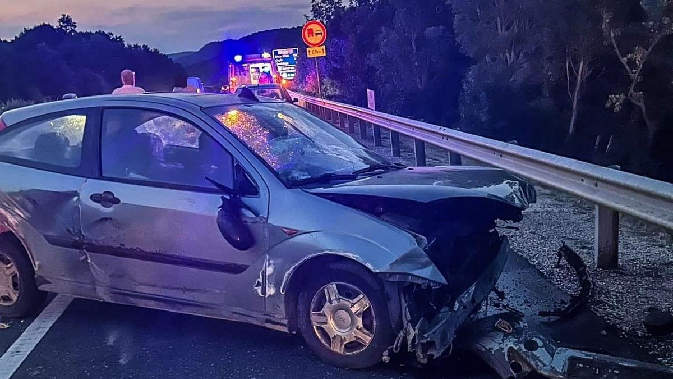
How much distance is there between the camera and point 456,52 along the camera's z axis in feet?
166

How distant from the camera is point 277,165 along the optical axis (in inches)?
173

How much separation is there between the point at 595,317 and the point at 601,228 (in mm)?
1044

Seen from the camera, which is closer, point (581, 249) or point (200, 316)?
point (200, 316)

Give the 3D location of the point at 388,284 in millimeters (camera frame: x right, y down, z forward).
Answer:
(281, 517, 3830)

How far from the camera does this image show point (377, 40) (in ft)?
168

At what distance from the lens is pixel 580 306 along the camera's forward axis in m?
4.50

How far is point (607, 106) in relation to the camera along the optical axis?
3675 cm

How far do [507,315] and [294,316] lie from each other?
3.98 feet

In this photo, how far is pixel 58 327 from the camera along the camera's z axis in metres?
4.86

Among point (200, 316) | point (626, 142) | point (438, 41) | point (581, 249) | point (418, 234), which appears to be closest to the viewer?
point (418, 234)

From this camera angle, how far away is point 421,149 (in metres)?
10.1

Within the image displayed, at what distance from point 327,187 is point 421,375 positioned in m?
1.21

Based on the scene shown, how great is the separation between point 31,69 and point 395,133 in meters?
60.3

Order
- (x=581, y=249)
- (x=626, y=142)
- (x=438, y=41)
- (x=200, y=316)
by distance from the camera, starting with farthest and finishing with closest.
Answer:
(x=438, y=41), (x=626, y=142), (x=581, y=249), (x=200, y=316)

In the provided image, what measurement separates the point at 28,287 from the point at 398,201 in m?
2.76

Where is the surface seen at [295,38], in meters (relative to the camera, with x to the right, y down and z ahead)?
(-4.31, -15.78, 73.94)

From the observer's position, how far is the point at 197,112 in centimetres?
460

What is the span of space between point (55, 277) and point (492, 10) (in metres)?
41.5

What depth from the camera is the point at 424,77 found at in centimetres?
5041

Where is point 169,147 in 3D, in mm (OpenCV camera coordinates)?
(-1099, -273, 4641)

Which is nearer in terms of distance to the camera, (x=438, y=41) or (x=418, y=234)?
(x=418, y=234)
